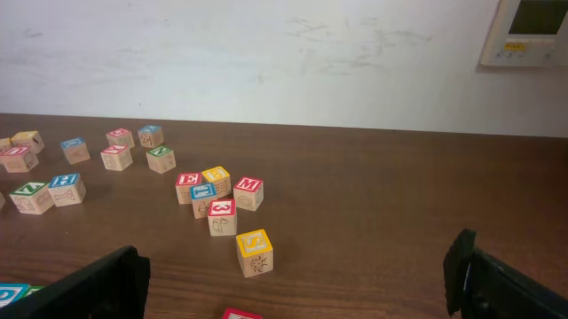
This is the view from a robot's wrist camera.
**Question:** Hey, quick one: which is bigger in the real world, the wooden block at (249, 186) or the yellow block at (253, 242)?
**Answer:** The wooden block.

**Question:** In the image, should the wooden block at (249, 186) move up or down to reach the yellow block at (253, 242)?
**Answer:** Down.

